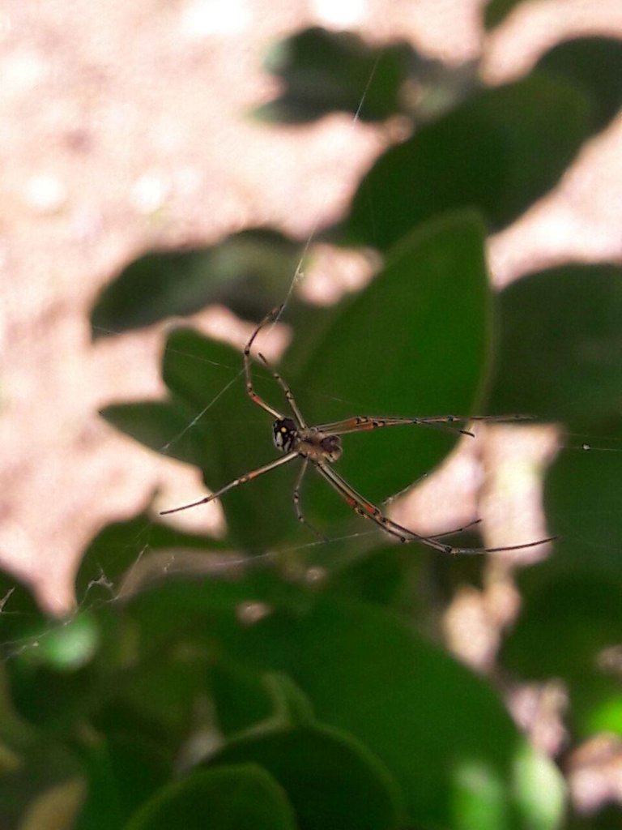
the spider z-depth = 0.135 m.
